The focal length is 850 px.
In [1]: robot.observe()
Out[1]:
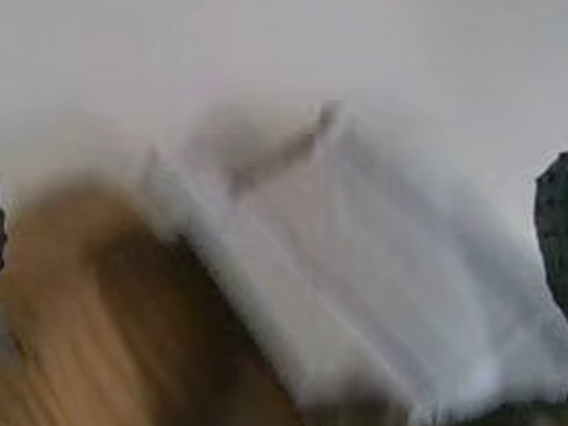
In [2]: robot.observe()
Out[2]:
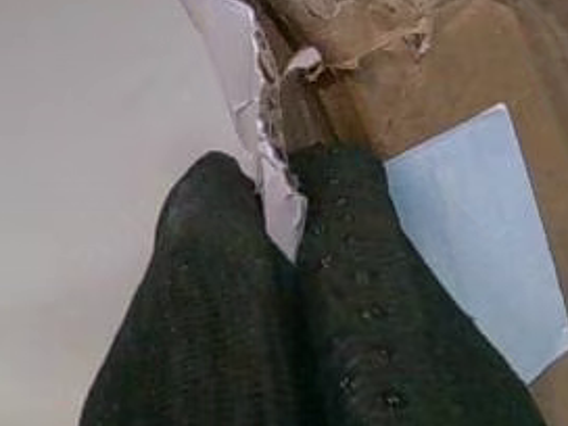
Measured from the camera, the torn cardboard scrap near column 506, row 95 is 13 centimetres away.
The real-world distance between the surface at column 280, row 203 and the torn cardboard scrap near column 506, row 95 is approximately 6 centimetres.
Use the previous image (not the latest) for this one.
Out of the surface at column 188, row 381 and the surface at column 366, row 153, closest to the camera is the surface at column 188, row 381.
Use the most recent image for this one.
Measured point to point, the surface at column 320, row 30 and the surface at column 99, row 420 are 7 centimetres apart.
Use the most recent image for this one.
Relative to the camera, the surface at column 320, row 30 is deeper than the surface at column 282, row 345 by 5 centimetres.
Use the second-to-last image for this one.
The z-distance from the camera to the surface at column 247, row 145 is 19 centimetres.
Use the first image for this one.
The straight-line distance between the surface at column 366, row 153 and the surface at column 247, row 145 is 3 centimetres.
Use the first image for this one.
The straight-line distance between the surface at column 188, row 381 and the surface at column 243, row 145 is 6 centimetres.
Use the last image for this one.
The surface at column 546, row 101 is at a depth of 13 centimetres.
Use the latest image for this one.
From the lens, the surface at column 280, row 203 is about 9 centimetres away.
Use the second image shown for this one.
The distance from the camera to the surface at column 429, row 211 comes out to 12 centimetres.
